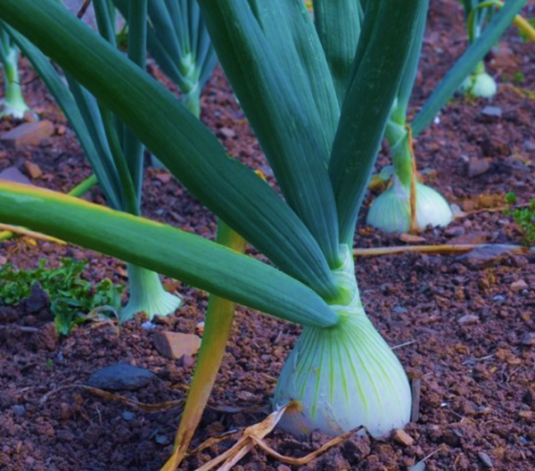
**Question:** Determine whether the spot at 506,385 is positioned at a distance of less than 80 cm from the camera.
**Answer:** no

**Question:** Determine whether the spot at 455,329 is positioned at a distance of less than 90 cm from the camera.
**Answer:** no

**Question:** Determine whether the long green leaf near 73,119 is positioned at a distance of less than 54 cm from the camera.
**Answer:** no

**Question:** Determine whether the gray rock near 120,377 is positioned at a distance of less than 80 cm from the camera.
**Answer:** no

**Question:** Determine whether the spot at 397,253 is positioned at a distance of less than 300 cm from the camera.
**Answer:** yes

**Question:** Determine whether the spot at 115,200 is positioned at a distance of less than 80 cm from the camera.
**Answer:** no

